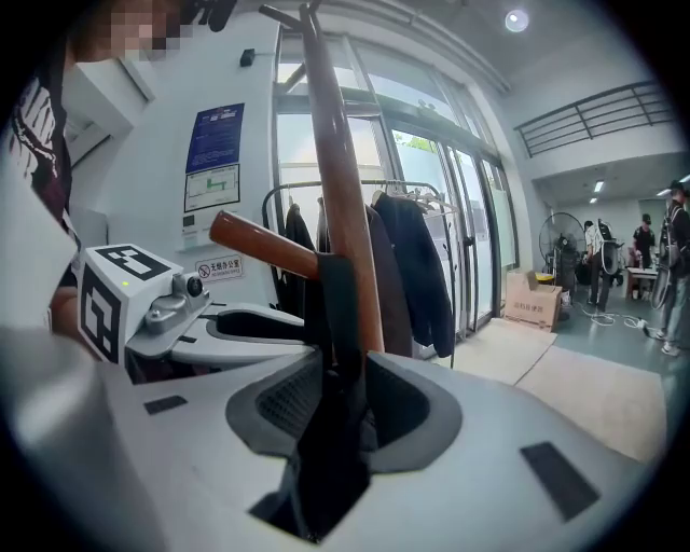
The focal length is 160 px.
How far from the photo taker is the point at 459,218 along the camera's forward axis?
58.71 inches

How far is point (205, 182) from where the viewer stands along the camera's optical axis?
0.578 metres

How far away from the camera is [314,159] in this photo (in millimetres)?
1075

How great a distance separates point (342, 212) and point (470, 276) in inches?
79.52

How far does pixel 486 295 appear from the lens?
5.867ft

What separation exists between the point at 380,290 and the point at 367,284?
476 millimetres

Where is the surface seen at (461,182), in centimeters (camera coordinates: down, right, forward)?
(-104.8, 133.7, 147.7)

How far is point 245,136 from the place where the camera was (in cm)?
61.3

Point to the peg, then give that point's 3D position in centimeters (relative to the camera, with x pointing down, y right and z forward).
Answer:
(264, 245), at (-1.6, -4.3, 8.2)

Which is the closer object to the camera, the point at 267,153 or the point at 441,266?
the point at 441,266

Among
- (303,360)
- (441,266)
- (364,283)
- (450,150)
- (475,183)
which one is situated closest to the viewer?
(303,360)

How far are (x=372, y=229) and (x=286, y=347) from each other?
1.839ft

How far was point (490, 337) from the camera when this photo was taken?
148.0 centimetres

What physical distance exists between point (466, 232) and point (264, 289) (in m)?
1.939

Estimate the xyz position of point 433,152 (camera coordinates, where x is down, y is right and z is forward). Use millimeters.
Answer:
(-1348, 984, 1417)

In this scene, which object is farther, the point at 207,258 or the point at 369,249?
the point at 207,258

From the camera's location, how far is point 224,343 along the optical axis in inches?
3.52

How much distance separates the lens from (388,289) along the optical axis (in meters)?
0.588
